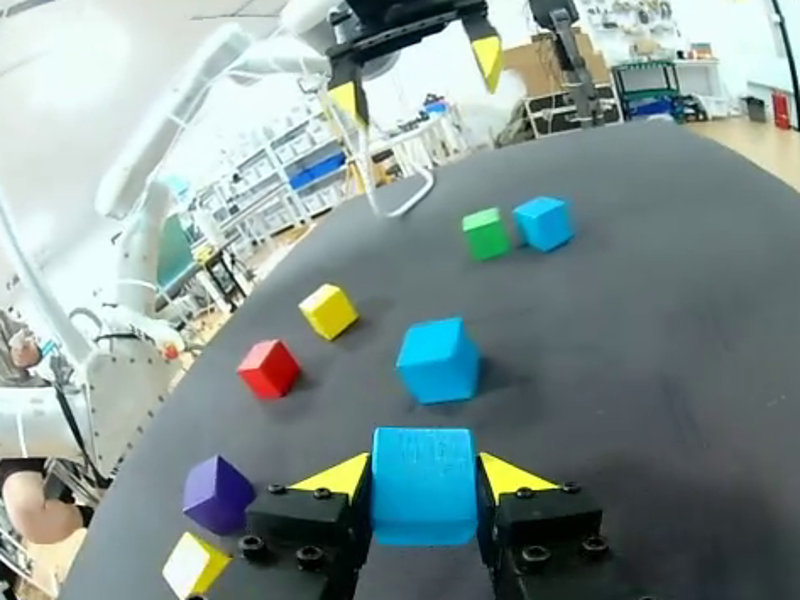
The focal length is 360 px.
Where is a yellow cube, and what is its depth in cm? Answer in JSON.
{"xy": [327, 308], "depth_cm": 26.5}
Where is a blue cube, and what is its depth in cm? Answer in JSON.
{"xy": [438, 357], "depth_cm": 16.3}
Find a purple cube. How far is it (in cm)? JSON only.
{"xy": [217, 494], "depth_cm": 14.1}
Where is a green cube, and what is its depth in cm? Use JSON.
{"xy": [484, 227], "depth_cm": 26.5}
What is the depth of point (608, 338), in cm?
17.0
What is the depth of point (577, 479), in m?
0.121
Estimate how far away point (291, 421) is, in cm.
21.4
